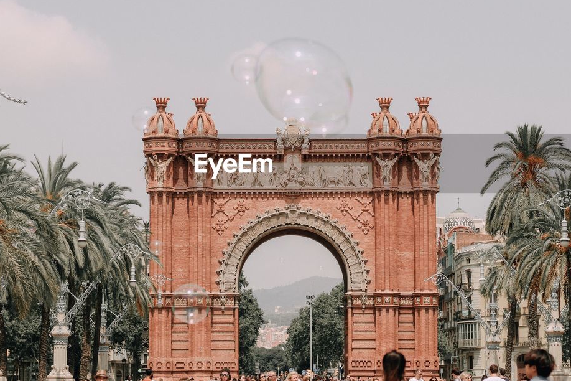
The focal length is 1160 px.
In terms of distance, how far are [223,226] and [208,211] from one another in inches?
42.8

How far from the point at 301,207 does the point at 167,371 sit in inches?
407

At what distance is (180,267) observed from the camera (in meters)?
57.3

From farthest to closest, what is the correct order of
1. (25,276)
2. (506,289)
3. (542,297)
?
(506,289), (542,297), (25,276)

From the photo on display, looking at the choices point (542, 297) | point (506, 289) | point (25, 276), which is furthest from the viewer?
point (506, 289)

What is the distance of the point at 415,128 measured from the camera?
5724 cm

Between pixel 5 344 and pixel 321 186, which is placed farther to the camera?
pixel 321 186

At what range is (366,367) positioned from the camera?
5666 centimetres

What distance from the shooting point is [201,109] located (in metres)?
58.2

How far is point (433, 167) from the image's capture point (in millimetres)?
57401

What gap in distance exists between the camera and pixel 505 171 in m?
52.2

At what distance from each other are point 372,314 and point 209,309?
7.98m

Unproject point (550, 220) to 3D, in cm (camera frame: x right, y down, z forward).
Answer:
(1078, 120, 4705)

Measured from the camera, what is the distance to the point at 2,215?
36.0m

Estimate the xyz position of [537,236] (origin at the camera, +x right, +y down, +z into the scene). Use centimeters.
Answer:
(1054, 194, 4844)

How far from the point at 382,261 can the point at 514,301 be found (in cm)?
775

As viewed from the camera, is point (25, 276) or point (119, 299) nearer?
point (25, 276)

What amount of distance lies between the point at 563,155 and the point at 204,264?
18142 millimetres

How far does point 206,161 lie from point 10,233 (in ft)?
76.4

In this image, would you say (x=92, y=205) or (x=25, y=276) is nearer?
(x=25, y=276)

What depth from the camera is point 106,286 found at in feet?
173

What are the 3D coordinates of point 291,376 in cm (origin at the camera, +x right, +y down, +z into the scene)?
(12, 376, 2353)

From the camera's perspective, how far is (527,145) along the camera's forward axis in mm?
51944
